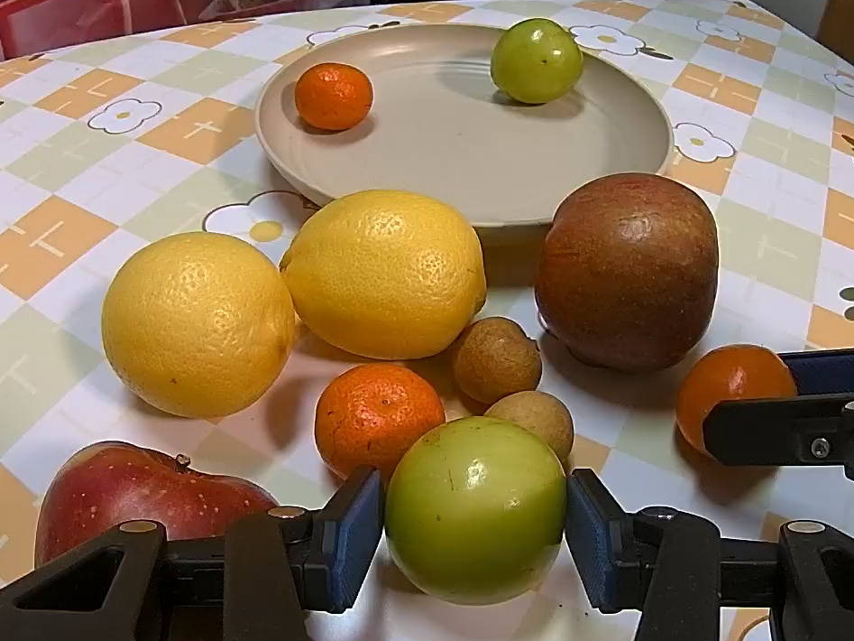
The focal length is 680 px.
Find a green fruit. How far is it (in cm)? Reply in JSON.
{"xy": [475, 508], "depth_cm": 13.5}
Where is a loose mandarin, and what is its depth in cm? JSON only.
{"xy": [379, 416], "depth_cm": 18.0}
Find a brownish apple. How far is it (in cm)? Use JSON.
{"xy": [628, 268], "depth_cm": 19.9}
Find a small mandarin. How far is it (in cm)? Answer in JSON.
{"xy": [334, 97], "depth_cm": 30.4}
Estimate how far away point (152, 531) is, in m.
0.093
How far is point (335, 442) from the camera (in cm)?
18.0
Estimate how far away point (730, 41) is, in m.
0.483
